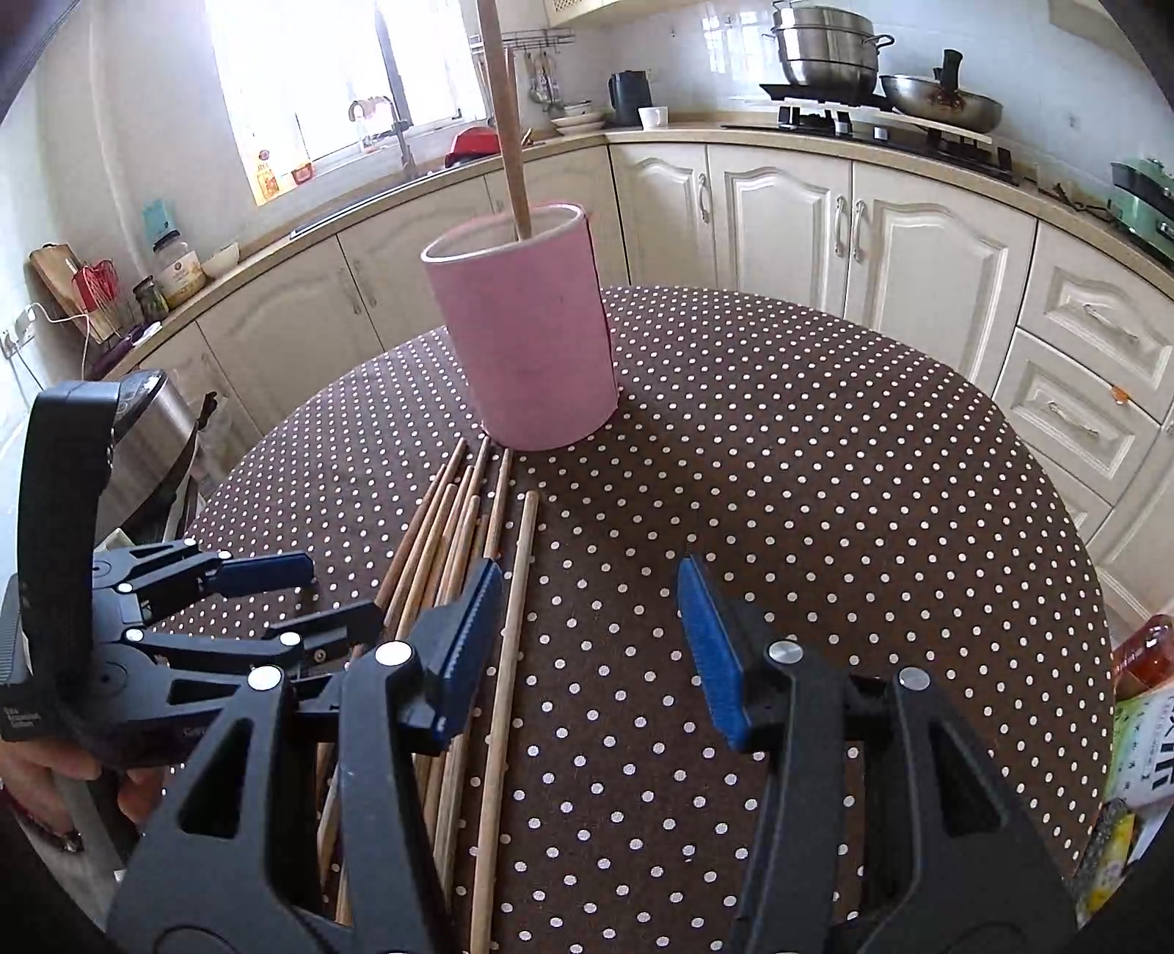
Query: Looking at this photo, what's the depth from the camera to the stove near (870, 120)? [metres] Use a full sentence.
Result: The distance from the camera to the stove near (870, 120) is 0.678 m.
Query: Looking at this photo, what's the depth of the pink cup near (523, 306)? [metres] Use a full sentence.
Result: The distance from the camera to the pink cup near (523, 306) is 0.194 m.
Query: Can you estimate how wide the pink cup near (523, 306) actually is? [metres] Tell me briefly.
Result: The pink cup near (523, 306) measures 0.078 m across.
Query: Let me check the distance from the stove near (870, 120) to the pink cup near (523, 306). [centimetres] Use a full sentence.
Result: The direct distance between the stove near (870, 120) and the pink cup near (523, 306) works out to 110.1 cm.
